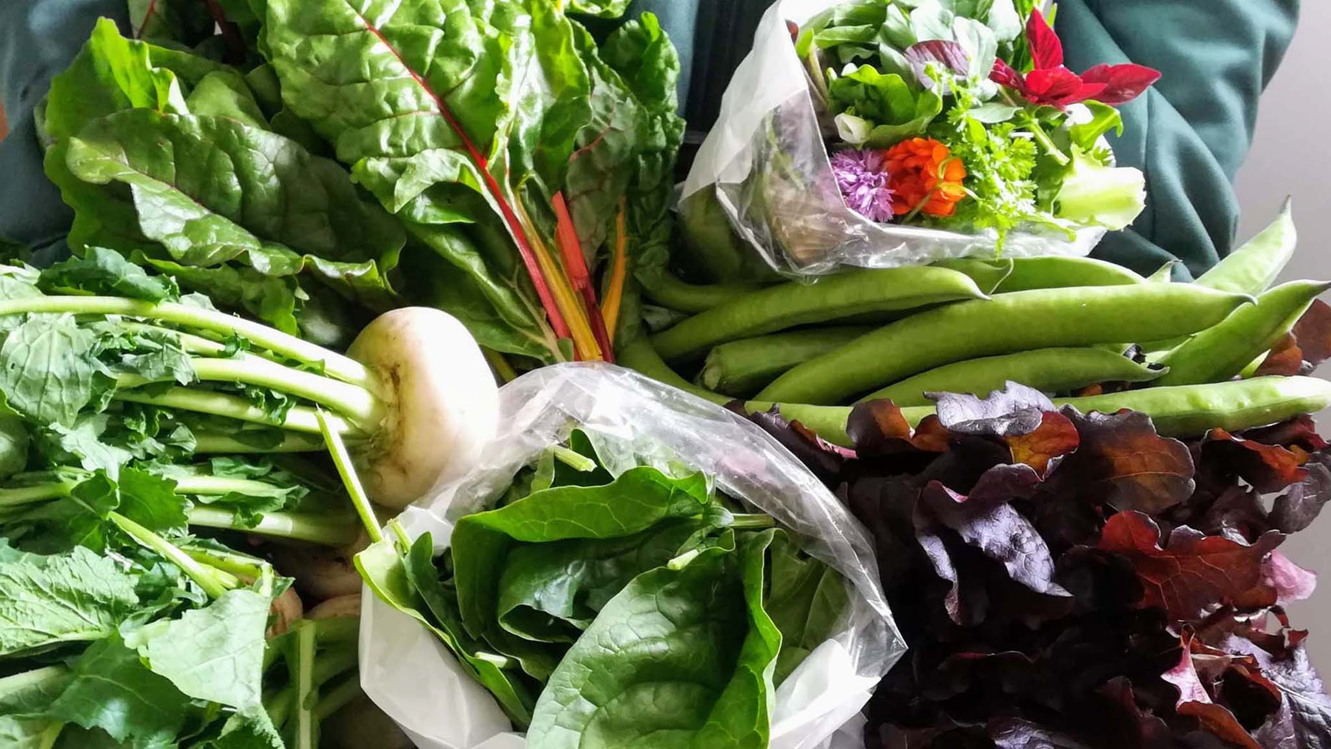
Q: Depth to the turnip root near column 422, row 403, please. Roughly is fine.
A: about 37 centimeters
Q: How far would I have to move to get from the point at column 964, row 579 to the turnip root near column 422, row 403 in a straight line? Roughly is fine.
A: about 19 centimeters
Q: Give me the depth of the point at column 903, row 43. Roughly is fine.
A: about 40 centimeters
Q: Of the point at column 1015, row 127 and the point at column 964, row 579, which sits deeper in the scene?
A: the point at column 1015, row 127
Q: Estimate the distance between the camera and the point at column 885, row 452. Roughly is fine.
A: about 35 centimeters
